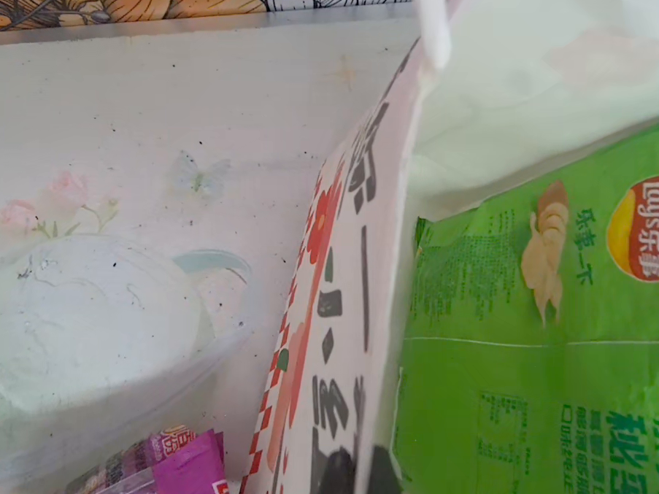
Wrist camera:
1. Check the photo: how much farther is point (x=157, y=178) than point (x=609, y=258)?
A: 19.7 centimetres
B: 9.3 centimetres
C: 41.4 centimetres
A
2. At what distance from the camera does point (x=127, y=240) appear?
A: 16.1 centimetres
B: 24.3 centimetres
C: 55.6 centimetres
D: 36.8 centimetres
D
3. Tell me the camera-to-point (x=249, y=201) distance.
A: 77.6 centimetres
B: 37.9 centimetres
B
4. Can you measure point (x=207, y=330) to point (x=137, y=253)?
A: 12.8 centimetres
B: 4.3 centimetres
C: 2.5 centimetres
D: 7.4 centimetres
D
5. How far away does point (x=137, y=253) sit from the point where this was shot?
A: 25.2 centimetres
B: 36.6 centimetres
B
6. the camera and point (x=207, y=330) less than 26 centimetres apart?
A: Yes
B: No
B
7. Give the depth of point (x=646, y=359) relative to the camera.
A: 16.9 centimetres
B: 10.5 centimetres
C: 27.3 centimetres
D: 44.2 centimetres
A
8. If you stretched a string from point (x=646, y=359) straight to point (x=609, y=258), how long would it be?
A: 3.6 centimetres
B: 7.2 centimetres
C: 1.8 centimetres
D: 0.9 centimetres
A
